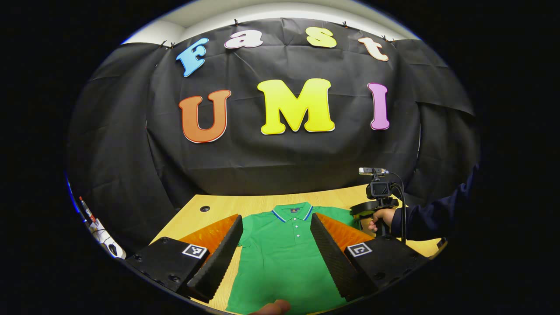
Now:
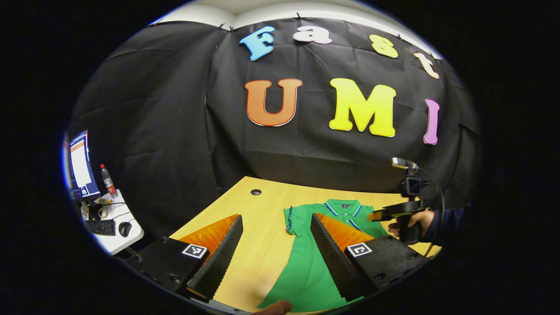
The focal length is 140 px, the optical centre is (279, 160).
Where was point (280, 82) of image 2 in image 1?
[210, 96]
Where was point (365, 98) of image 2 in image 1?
[296, 95]
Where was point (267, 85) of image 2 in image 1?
[199, 100]
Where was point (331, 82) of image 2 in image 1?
[258, 86]
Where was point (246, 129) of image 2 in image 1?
[185, 148]
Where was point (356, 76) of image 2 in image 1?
[285, 74]
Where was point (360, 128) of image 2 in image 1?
[294, 128]
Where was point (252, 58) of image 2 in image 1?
[185, 75]
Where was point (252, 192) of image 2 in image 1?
[201, 209]
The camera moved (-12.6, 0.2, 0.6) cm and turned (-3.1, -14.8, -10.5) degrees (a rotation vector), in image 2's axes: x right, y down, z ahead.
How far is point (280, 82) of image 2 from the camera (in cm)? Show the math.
Match in image 1: (210, 96)
Lens distortion: too large to triangulate
Depth ≈ 61.6 cm
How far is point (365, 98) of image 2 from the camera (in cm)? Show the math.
Match in image 1: (296, 95)
Lens distortion: too large to triangulate
Depth ≈ 51.7 cm
